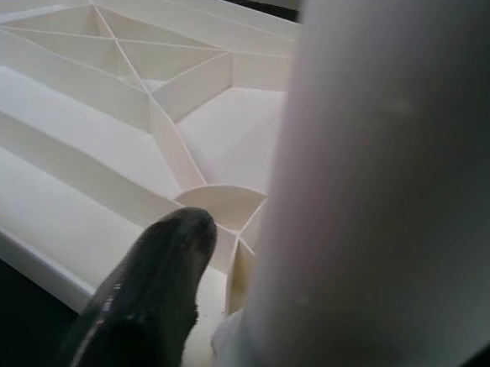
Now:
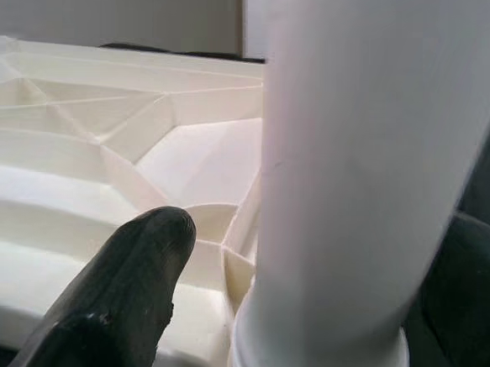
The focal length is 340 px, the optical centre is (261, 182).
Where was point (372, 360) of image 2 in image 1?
out of view
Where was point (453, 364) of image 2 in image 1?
out of view
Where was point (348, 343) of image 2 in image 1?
out of view
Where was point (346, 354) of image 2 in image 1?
out of view
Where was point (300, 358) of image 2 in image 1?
out of view
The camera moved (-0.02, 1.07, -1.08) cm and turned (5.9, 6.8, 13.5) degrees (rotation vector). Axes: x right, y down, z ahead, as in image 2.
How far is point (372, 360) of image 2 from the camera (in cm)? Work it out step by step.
In image 1: out of view, so can't triangulate
Depth ≈ 7.0 cm
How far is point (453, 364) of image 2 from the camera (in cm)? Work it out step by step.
In image 1: out of view, so can't triangulate
Depth ≈ 6.8 cm
